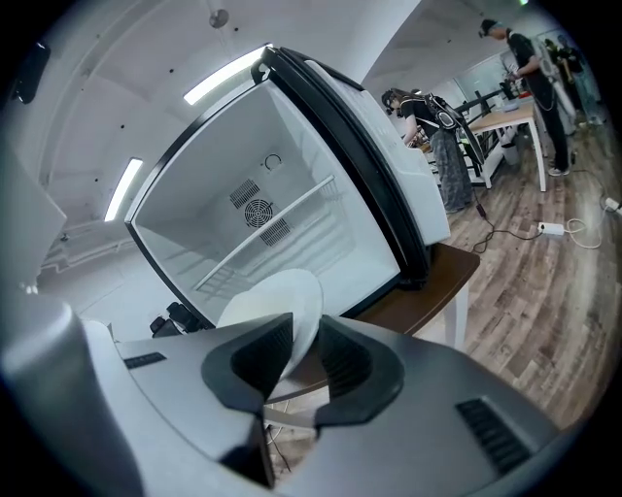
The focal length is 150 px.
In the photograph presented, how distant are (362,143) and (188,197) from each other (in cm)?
38.6

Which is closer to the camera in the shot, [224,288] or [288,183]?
[224,288]

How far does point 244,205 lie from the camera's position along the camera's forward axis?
1.330 ft

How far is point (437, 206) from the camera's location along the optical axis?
18.3cm

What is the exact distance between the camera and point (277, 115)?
0.216m

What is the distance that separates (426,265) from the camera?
220mm

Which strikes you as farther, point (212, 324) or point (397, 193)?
point (212, 324)

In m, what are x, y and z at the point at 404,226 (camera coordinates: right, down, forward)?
(0.147, -0.028, 0.202)

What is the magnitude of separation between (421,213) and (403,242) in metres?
0.055

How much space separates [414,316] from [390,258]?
11.7 centimetres

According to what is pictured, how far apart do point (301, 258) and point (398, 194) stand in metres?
0.337

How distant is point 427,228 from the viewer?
0.207 meters

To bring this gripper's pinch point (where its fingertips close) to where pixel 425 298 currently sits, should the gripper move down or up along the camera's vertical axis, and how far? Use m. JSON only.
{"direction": "down", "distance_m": 0.048}

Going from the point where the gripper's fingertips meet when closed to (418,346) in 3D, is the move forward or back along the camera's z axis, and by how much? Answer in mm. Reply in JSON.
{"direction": "back", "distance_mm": 52}

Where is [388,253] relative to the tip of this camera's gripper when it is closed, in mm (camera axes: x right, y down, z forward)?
(156, -36, 150)

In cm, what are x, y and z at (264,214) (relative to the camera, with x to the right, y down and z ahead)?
(-12.6, -8.8, 40.4)

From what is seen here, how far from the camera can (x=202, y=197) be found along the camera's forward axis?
34.4cm

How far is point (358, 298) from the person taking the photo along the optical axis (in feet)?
0.903

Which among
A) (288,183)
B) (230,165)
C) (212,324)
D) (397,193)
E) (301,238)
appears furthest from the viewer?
(301,238)

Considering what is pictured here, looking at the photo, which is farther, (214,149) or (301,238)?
(301,238)

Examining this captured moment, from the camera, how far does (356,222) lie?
30.1 cm

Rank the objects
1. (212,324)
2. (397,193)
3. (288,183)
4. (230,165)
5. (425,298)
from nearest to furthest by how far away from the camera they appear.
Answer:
1. (397,193)
2. (425,298)
3. (212,324)
4. (230,165)
5. (288,183)

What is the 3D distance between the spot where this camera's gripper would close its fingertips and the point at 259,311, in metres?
0.054

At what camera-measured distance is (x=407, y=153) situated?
358mm

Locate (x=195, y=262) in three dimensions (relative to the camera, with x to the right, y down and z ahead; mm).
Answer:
(-278, 44, 308)

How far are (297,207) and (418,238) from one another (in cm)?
31.7

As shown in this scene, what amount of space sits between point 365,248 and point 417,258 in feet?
0.470
